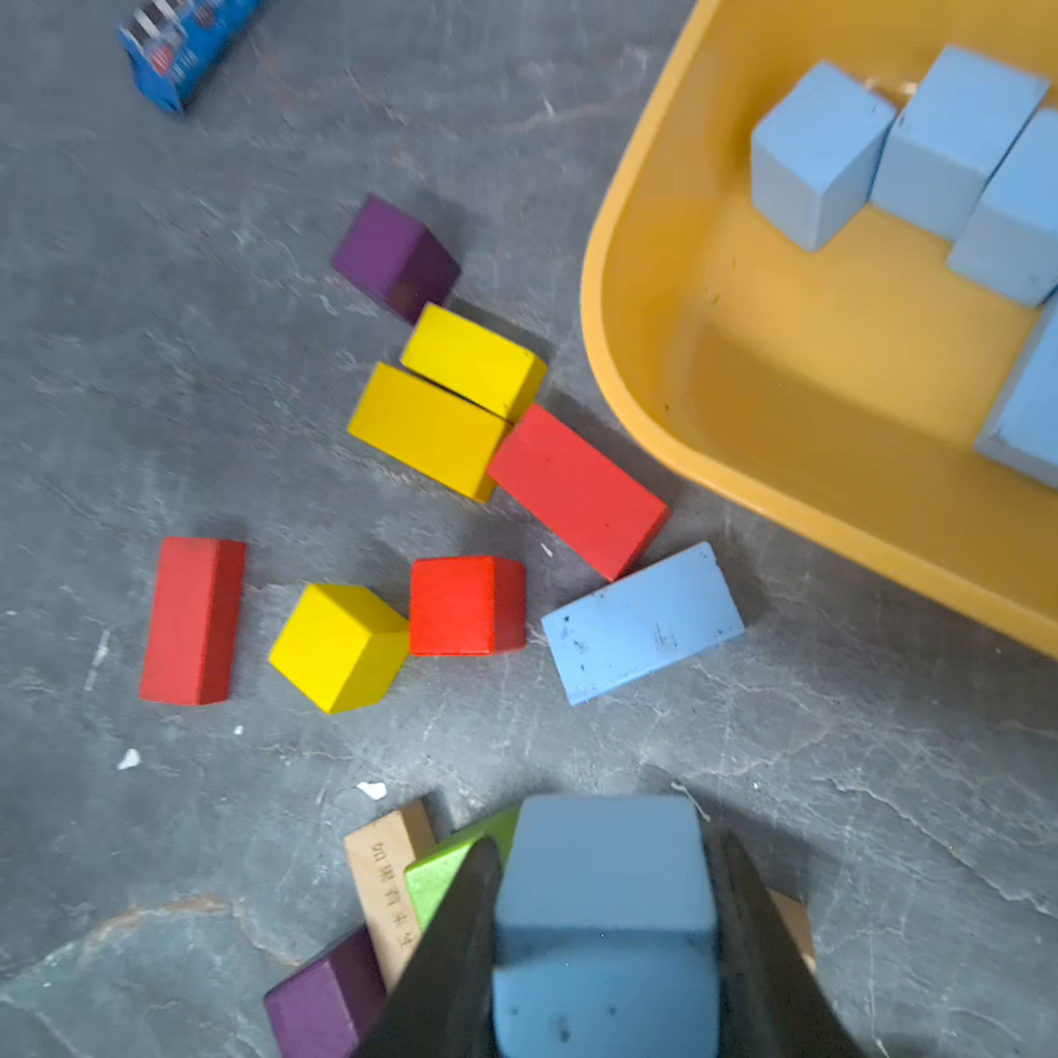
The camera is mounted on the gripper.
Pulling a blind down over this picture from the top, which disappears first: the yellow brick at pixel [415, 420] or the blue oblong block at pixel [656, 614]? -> the yellow brick
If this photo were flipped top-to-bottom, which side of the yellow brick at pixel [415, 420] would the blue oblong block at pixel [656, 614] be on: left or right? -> right
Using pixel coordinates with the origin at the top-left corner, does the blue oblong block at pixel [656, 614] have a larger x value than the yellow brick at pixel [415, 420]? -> yes
